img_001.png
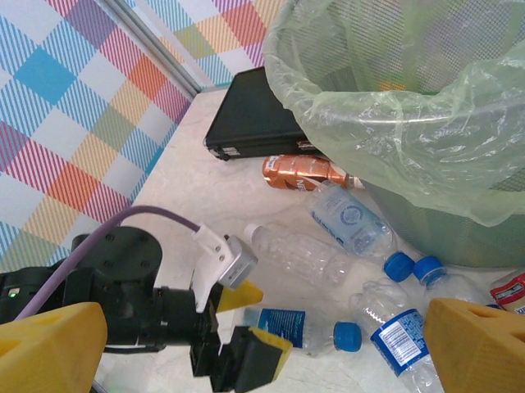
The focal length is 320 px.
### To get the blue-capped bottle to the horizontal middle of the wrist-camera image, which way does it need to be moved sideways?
Left.

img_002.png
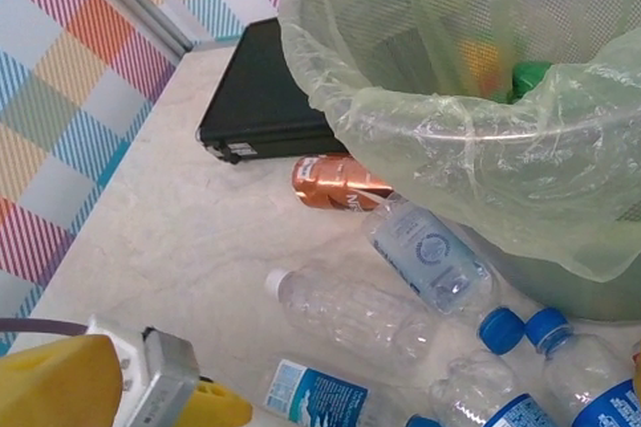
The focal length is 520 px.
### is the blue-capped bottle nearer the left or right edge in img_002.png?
Right.

